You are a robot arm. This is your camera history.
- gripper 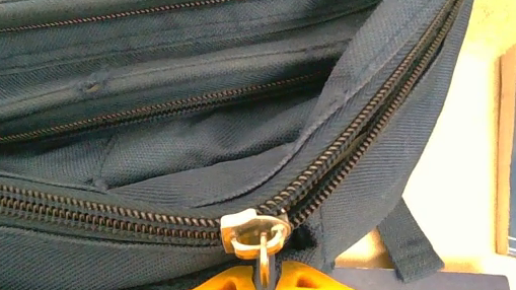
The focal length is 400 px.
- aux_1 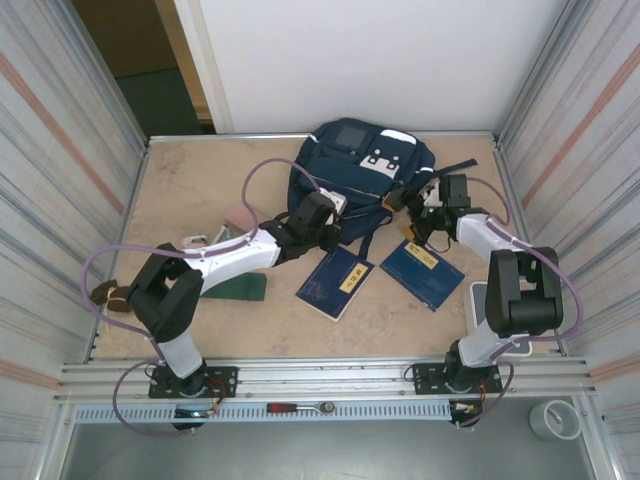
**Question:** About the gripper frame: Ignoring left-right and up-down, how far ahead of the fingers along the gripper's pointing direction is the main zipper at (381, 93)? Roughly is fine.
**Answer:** 3 centimeters

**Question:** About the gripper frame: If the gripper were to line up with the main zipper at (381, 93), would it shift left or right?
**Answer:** right

